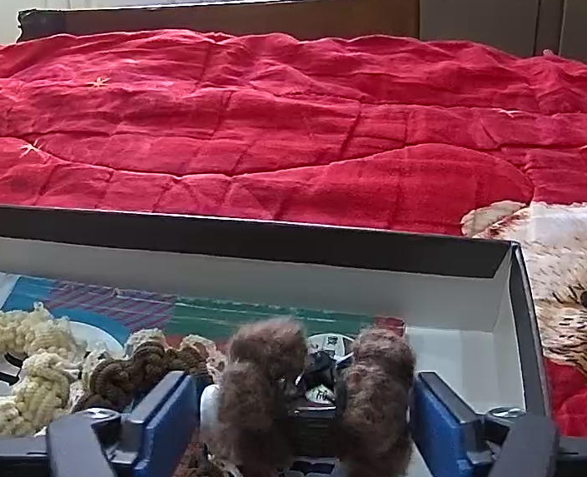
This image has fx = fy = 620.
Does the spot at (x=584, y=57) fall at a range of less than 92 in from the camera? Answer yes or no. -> Yes
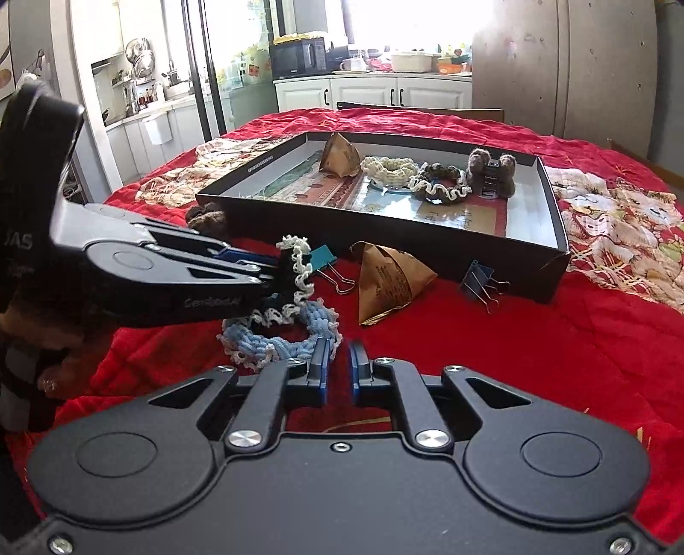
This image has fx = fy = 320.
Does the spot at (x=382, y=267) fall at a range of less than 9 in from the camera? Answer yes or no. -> Yes
